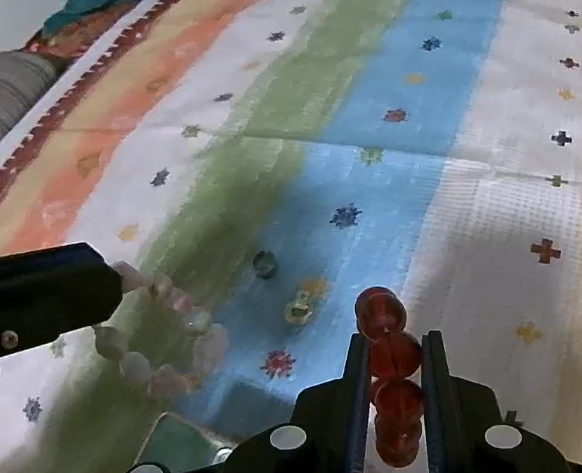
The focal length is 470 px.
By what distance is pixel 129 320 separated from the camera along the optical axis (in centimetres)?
32.8

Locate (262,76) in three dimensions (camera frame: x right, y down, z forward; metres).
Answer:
(-0.035, -0.168, 0.475)

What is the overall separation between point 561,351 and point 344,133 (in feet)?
0.810

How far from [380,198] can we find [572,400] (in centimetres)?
19.2

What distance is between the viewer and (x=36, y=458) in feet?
0.934

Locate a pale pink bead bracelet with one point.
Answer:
(163, 343)

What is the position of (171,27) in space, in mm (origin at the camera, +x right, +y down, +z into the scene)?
(-194, -308, 638)

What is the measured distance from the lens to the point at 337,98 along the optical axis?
41.7 cm

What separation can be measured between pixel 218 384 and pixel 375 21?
41.5 centimetres

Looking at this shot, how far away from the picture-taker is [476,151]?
0.328 m

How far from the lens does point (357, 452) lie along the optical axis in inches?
3.25

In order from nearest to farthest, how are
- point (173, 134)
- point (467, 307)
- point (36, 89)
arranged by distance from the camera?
point (467, 307) < point (173, 134) < point (36, 89)

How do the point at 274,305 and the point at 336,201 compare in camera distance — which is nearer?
the point at 274,305

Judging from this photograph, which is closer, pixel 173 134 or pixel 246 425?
pixel 246 425

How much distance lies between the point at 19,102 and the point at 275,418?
2.136 feet

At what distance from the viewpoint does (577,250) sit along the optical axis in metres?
0.254

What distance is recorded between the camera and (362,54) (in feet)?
1.478

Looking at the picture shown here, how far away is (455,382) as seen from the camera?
94 mm
